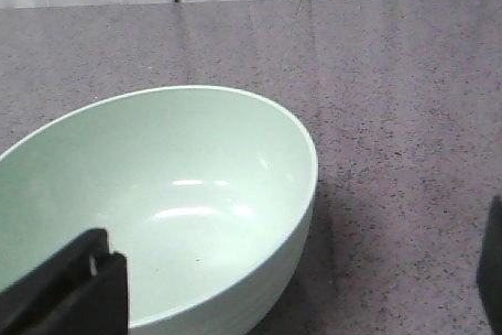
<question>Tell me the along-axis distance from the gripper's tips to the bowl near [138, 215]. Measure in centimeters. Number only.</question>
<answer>24.1</answer>
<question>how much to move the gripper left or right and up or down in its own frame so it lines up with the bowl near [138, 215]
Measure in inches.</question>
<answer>4.4 left, then 5.3 down</answer>
